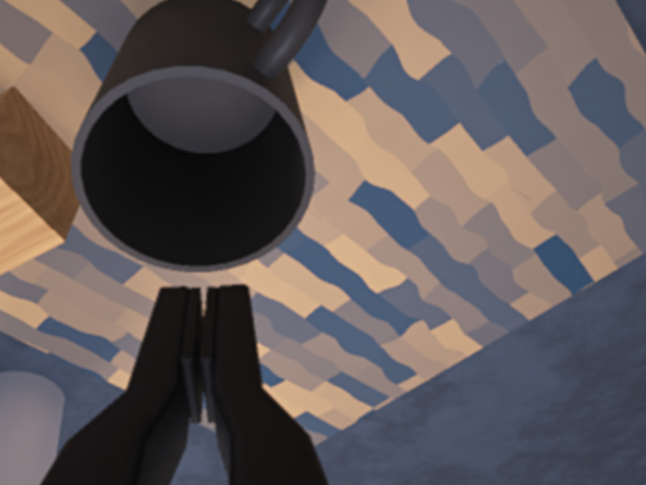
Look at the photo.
**Please tell me the depth of the mug at x=205, y=137 as seen from the camera.**
Approximately 9.6in.

**What is the distance between the camera and the spot at pixel x=636, y=78?**
I'd estimate 10.5in.

**How far from the camera would you say the spot at pixel x=334, y=120 is?**
Its depth is about 10.0in.

**What's the depth of the spot at pixel x=445, y=271 in this frame?**
Its depth is about 13.2in.

**what is distance of the spot at pixel x=553, y=457 to the camera**
Estimated at 20.2in.

**depth from camera for the spot at pixel x=615, y=437**
Maybe 19.8in.

**How much distance separates the camera from the spot at pixel x=406, y=143?**
10.6in or so.

